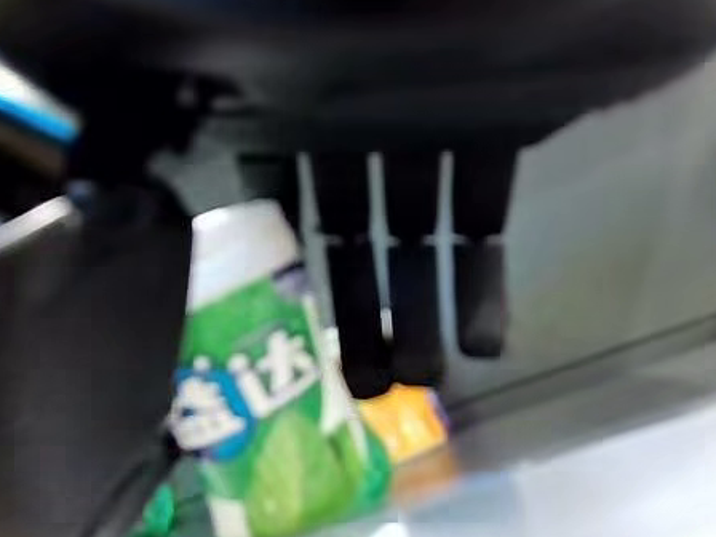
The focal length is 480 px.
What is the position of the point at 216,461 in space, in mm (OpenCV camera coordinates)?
(-25, 35, 91)

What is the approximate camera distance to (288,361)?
93 mm

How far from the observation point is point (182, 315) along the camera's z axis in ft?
0.223

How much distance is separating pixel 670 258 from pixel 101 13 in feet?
1.208

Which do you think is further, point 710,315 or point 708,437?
point 710,315

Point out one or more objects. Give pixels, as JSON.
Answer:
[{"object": "white cap", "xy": [240, 248]}]

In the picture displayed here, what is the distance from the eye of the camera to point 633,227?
33.0 centimetres

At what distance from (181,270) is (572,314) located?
329 mm

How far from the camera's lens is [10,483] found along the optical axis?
6.5 cm

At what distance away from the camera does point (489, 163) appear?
96 millimetres

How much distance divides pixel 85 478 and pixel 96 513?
12 millimetres

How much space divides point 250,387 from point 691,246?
1.130 ft

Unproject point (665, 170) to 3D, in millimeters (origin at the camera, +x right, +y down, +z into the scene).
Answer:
(221, -71, 328)

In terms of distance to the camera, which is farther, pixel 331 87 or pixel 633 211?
pixel 633 211

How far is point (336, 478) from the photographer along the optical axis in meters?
0.093

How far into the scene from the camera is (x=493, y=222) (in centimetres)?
10.9

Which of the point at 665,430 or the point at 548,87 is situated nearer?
the point at 548,87

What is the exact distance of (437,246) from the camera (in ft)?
0.385
